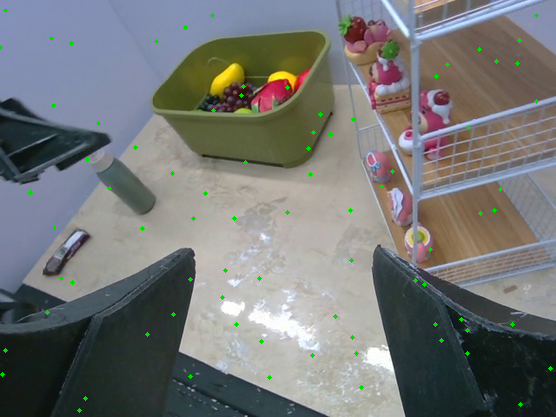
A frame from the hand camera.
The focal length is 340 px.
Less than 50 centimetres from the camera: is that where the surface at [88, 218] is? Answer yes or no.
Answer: No
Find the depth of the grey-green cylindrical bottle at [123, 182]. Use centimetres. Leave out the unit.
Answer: 73.3
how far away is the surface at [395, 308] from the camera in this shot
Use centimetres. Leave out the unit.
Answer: 11.6
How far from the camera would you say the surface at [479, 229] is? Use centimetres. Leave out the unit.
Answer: 52.3
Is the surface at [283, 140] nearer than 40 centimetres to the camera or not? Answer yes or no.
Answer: No
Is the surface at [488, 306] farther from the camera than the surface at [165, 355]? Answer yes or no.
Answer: No
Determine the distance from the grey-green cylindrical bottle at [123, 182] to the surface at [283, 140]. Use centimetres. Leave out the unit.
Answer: 36.2
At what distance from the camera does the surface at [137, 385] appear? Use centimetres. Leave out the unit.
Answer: 9.2
